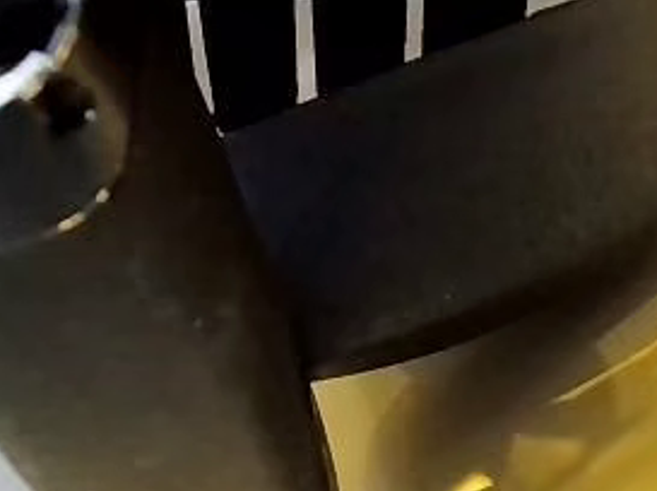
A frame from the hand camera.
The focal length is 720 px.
Going by depth from the camera, is the surface at (376, 316) the nearer one relative to the surface at (193, 434)? Answer in JSON. Answer: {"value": false}
Going by depth from the camera, is the surface at (552, 441) the nearer one relative to the surface at (217, 484)? Answer in JSON. Answer: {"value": false}
What is the depth value of the surface at (388, 345) in cm? Answer in JSON. Answer: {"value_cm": 8.1}
The surface at (429, 80) — depth in cm? Answer in JSON. Answer: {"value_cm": 8.1}
Can you tell how far the surface at (357, 198) is from the camera in cm? Answer in JSON. Answer: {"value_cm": 8.1}
how far between the surface at (376, 316) and the surface at (552, 441)
(Unit: cm) Answer in JSON. Answer: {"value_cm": 3.5}
